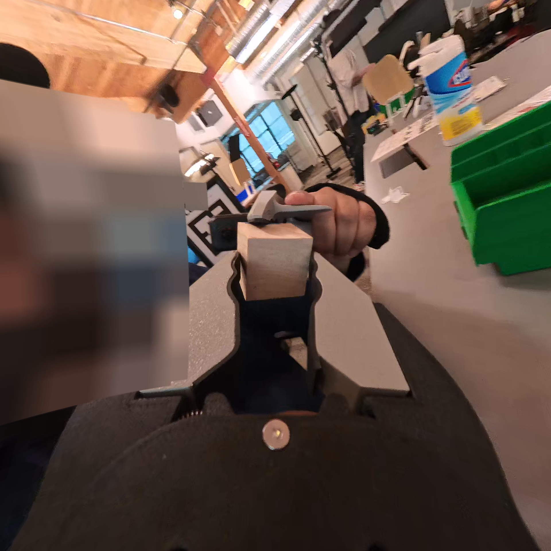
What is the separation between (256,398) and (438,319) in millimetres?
261

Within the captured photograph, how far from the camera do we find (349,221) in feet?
0.698

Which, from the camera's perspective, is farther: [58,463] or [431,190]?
[431,190]

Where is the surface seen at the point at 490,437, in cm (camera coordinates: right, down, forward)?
(16.4, 12.4, 17.7)

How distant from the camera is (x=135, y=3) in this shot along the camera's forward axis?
2.822 metres

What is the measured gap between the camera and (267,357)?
39.3 centimetres

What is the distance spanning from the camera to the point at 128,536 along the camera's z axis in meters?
0.037

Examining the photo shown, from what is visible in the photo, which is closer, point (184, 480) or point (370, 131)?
point (184, 480)

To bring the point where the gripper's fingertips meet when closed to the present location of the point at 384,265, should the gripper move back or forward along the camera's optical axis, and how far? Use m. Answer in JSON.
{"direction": "forward", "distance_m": 0.261}

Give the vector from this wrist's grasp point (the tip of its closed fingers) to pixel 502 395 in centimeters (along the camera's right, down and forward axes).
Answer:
(18.7, 11.3, 3.8)

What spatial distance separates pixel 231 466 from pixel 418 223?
51.3cm

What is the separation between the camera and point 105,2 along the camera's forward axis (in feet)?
8.601

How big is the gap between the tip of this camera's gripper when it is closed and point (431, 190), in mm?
535

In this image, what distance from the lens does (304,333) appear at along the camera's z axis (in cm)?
49.6

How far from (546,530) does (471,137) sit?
77.7cm

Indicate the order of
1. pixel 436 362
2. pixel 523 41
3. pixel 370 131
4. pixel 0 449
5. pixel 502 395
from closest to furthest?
pixel 436 362 → pixel 502 395 → pixel 0 449 → pixel 523 41 → pixel 370 131

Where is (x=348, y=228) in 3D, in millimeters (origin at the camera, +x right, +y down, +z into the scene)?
(68, -44, 214)

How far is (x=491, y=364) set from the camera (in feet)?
0.690

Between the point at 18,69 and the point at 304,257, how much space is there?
1.607 metres

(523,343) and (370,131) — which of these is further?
(370,131)

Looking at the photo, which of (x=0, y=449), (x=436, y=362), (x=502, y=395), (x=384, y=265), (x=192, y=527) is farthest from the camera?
(x=384, y=265)

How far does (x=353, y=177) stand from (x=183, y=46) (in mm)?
3496

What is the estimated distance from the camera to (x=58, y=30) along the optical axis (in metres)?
2.354

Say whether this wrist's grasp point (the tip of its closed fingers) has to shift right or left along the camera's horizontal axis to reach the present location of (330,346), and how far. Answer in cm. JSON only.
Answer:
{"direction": "right", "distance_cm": 1.8}

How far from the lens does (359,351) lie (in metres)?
0.073

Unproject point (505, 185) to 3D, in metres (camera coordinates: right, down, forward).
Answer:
(0.355, -0.139, 0.357)

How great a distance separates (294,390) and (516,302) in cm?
29.2
